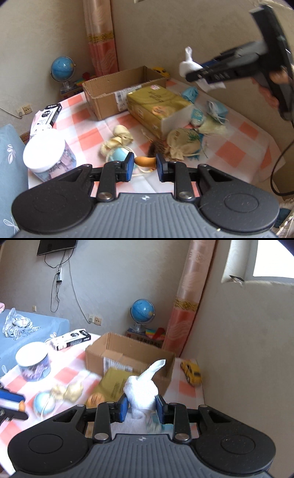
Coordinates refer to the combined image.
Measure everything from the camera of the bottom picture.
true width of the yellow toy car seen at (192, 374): 5.4 cm
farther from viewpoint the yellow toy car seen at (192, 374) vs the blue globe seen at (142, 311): the blue globe
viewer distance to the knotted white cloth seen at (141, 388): 13.4 cm
